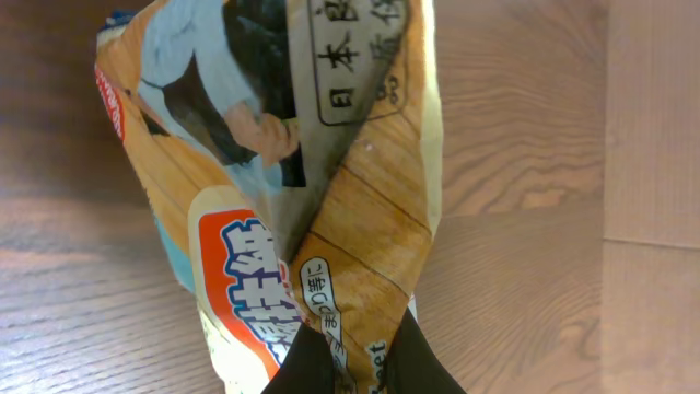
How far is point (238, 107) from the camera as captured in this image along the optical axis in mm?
67

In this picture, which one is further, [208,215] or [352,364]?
[208,215]

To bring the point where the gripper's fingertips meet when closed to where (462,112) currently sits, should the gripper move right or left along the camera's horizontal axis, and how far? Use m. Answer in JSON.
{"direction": "right", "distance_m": 0.099}

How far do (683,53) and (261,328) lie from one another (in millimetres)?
656

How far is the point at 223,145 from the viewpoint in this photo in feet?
0.243

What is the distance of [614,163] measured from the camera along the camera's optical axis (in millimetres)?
545

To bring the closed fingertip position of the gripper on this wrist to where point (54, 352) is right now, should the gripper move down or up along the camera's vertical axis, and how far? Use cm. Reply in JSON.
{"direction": "down", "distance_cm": 2.5}

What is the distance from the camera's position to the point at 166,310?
15.9cm

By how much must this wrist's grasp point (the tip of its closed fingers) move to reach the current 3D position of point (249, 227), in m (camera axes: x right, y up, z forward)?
(-0.026, 0.026, 0.003)

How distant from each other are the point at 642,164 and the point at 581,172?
0.113m

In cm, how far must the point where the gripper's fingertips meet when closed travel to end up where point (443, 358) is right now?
23.8

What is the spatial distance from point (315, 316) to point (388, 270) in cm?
1.7

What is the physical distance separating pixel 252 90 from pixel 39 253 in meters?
0.125

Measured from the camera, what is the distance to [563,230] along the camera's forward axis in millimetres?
456

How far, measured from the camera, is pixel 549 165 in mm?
421

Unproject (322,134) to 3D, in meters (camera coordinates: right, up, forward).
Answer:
(-0.004, 0.011, 0.062)

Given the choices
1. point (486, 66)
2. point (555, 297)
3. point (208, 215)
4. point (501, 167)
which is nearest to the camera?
point (208, 215)

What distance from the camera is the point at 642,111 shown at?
51.6cm

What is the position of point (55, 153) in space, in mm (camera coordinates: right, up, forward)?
(-110, 16, 133)

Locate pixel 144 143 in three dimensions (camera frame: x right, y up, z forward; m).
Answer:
(-0.060, 0.015, 0.105)

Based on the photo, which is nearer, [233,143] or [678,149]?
[233,143]

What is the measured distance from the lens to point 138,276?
0.151 meters

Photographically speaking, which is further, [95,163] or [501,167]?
[501,167]

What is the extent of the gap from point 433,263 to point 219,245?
0.700ft

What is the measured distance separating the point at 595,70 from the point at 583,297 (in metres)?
0.333

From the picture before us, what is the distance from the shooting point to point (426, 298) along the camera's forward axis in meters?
0.278

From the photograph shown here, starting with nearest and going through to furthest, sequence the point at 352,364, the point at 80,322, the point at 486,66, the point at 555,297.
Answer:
the point at 352,364, the point at 80,322, the point at 486,66, the point at 555,297
